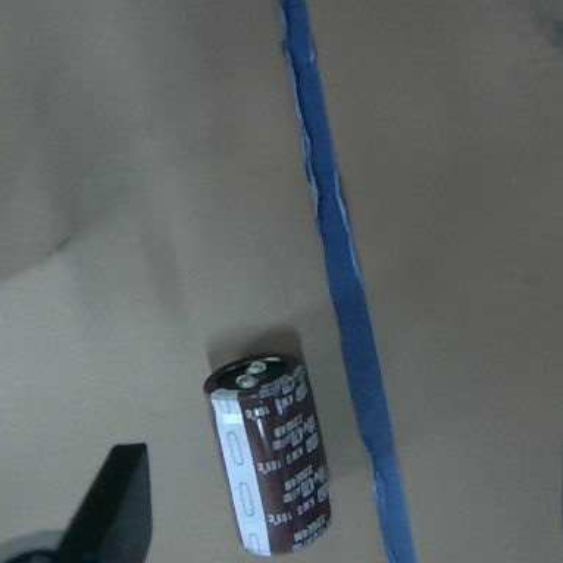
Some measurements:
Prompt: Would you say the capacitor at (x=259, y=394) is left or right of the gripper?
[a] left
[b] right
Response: a

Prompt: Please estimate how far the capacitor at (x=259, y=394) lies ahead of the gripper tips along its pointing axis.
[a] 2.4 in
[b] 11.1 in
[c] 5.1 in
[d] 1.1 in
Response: d

